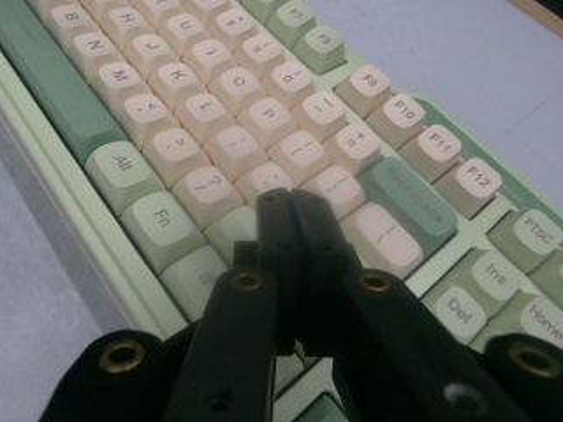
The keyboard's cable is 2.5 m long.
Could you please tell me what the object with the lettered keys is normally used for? It is normally used for typing text and commands into a computer.
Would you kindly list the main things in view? A keyboard and black gripper jaws
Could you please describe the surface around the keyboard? The keyboard is on a plain, light greyish surface.
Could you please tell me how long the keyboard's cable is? The keyboard's cable is 2.5 m long.
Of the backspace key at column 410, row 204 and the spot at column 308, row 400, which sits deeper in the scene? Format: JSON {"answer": "backspace key at column 410, row 204"}
